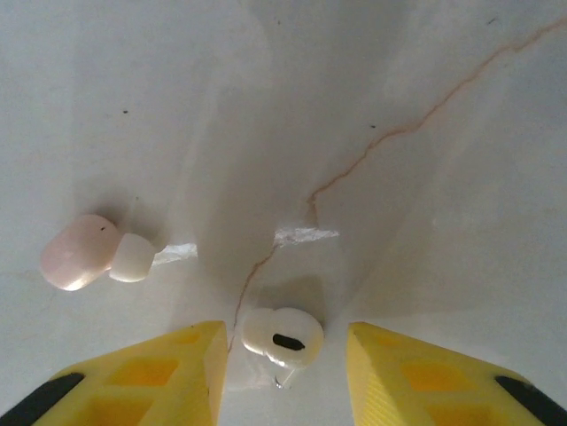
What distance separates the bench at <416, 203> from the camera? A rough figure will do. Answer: 8 cm.
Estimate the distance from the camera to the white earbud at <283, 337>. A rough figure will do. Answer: 9 cm.
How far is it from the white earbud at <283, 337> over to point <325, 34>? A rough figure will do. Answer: 7 cm.
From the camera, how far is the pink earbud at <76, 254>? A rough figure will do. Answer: 8 cm.
